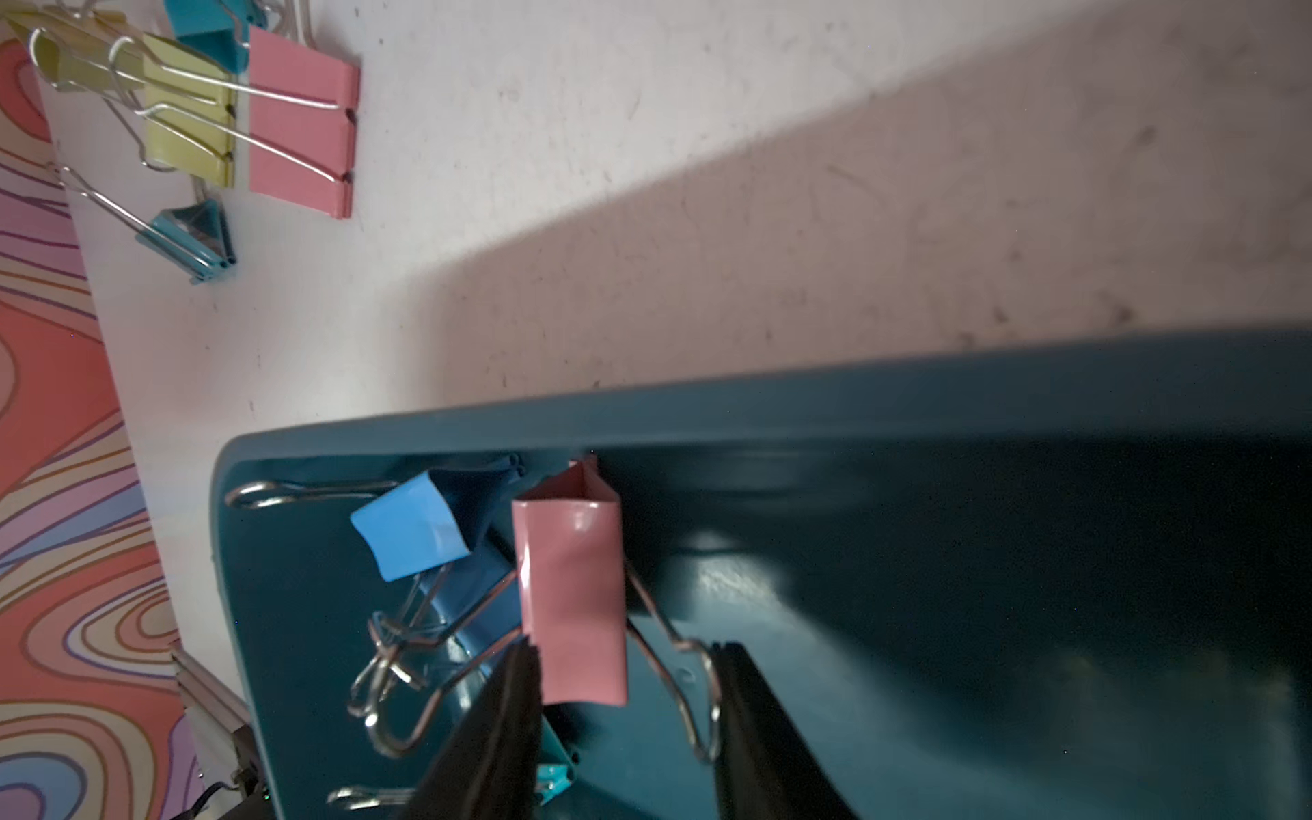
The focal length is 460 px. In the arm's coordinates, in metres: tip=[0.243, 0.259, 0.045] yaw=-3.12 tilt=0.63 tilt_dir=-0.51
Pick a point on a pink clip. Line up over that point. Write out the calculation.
Pink clip: pixel (289, 70)
Going straight down, the gripper lands at: (707, 591)
Error right in the picture ≈ -0.158 m
Error up in the picture ≈ 0.151 m
Picture right, in the arm's axes = (cos(yaw), sin(yaw)) = (cos(-3.12), sin(-3.12)) = (-1.000, -0.022)
Picture up, in the arm's axes = (-sin(yaw), cos(yaw)) = (0.022, -1.000)
Move = error right × picture right + error up × picture up = -0.158 × (-1.000, -0.022) + 0.151 × (0.022, -1.000) = (0.161, -0.148) m
New position = tip + move = (0.243, 0.259) + (0.161, -0.148) = (0.404, 0.111) m
Distance to move = √(0.161² + (-0.148)²) = 0.219 m
Lined up before the move (within 0.02 m)? 0.219 ≥ 0.02, so no
